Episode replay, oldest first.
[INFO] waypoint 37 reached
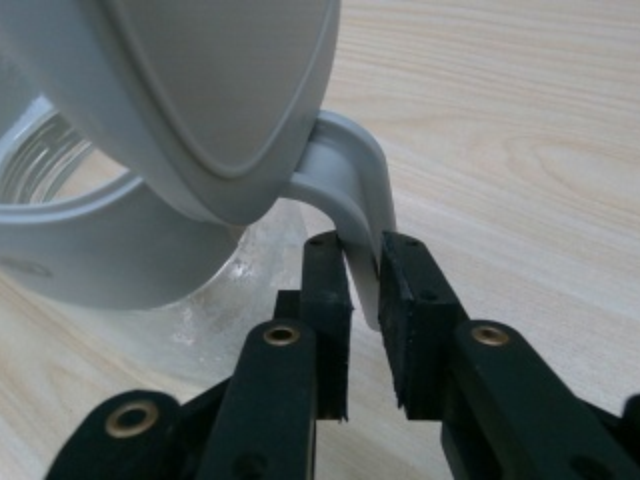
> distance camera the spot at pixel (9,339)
188 mm
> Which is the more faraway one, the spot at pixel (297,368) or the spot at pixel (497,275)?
the spot at pixel (497,275)
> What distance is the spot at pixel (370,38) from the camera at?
277 mm
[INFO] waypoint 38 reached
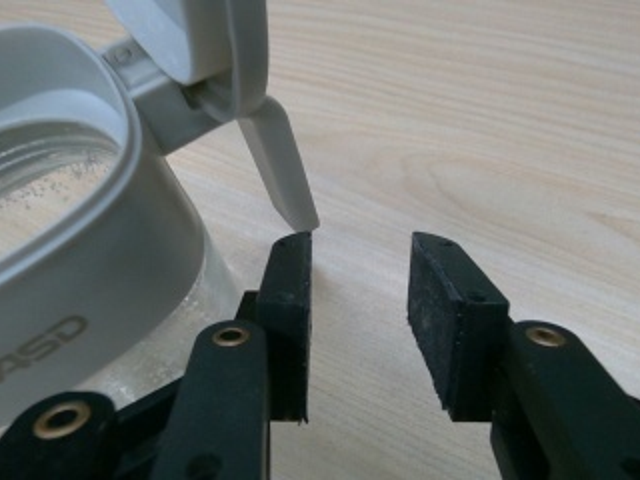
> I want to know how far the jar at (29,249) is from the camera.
69 mm
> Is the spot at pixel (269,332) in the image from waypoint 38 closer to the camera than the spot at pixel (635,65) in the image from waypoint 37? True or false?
true
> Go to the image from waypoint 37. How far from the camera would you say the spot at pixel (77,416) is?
163 mm
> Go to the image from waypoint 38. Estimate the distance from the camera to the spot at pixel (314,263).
181 mm
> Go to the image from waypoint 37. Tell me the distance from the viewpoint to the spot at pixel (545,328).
155 mm
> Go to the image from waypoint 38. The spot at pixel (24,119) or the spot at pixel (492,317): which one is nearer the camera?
the spot at pixel (492,317)
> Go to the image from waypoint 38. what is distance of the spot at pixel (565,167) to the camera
196 mm
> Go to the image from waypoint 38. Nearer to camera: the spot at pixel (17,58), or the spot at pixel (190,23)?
the spot at pixel (190,23)
